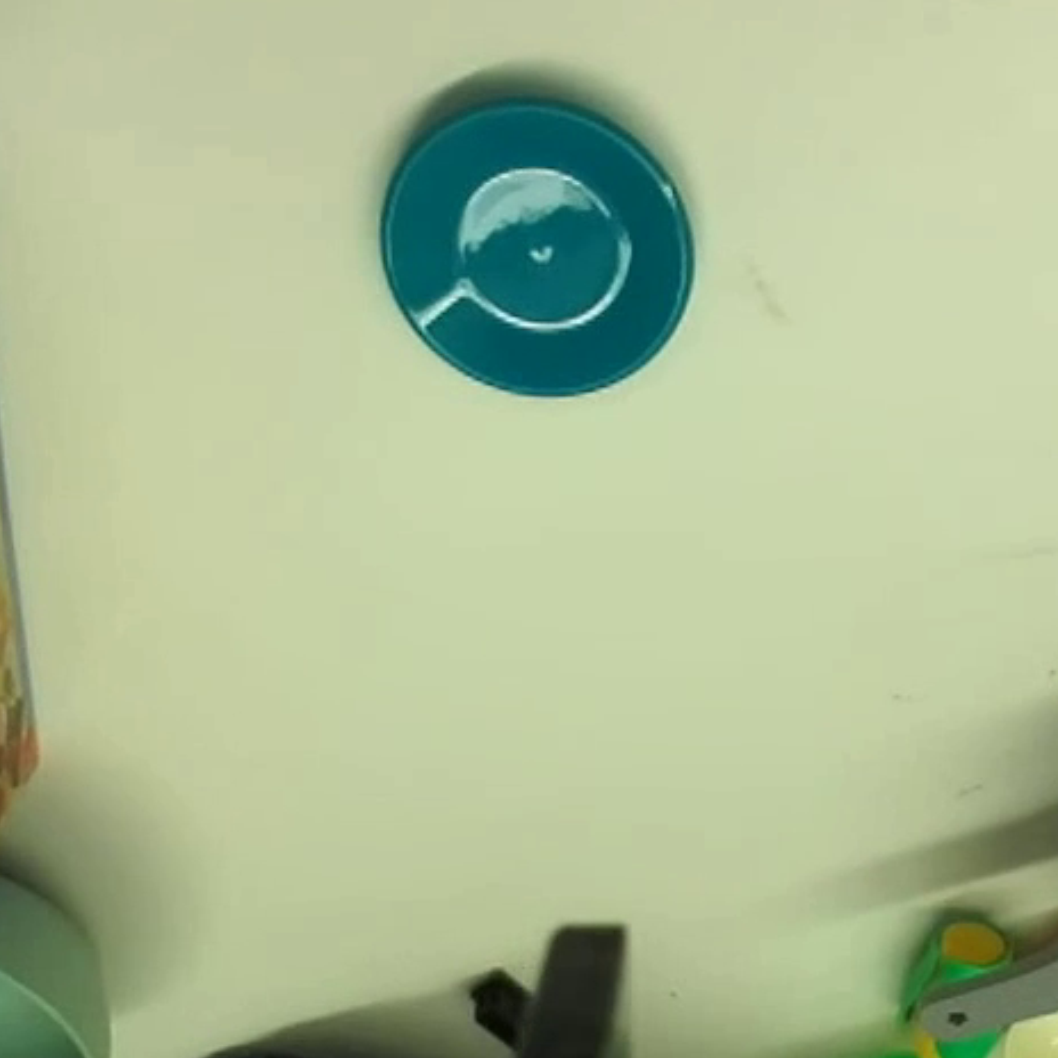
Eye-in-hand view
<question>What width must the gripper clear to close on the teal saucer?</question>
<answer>9.6 centimetres</answer>
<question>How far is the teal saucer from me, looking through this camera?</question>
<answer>52.6 centimetres</answer>
